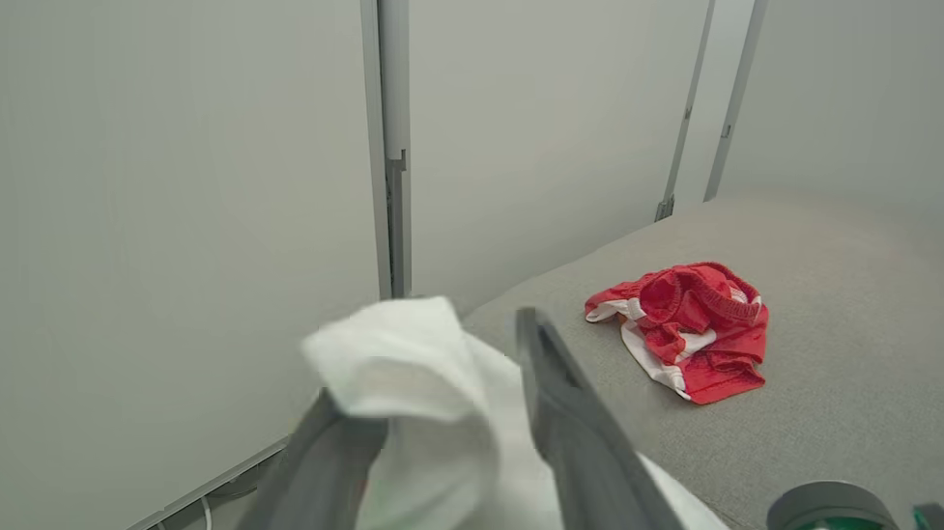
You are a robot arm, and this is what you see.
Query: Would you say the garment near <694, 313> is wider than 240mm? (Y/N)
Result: N.
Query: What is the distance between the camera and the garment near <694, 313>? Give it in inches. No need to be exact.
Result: 19in or so.
